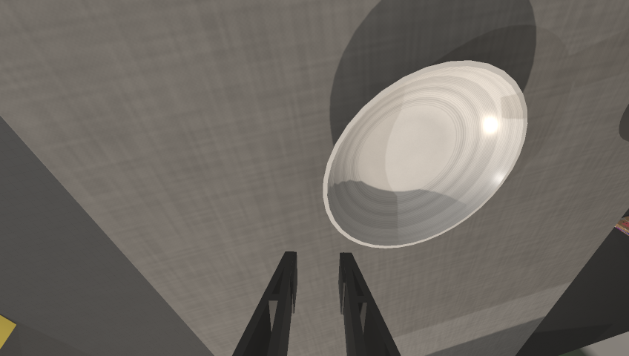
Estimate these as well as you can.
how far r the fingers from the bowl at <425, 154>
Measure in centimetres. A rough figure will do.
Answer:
15 centimeters, roughly.
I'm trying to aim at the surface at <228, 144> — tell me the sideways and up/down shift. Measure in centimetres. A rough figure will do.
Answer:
The offset is 6 centimeters to the left and 3 centimeters up.
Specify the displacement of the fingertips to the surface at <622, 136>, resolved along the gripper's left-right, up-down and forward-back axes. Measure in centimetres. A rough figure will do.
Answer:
29 centimeters to the right, 1 centimeter up and 17 centimeters forward.
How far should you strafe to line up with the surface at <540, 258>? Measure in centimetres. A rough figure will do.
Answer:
Something like 31 centimeters to the right.
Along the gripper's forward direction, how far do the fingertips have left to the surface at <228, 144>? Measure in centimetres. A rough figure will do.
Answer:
Looks like 8 centimeters.
